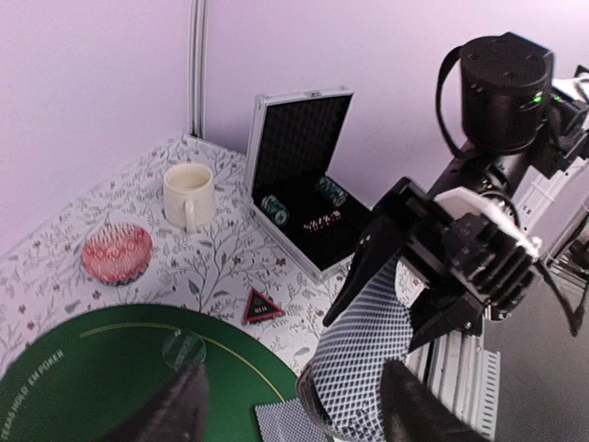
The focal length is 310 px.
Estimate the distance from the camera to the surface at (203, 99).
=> Close to 80.9 cm.
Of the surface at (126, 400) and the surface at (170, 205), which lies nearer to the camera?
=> The surface at (126, 400) is closest.
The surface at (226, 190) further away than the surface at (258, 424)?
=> Yes.
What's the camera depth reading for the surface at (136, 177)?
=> 65.0 cm from the camera.
